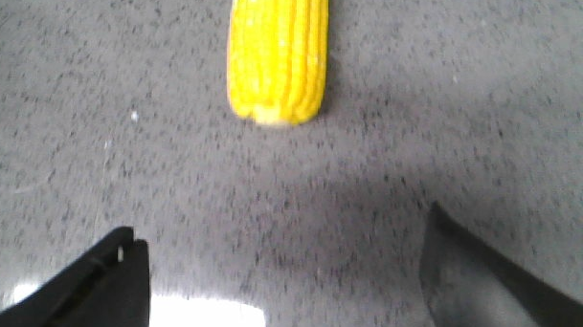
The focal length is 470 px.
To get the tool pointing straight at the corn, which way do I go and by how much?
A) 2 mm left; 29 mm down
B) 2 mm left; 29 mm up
B
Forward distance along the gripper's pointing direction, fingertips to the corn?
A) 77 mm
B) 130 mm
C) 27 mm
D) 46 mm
B
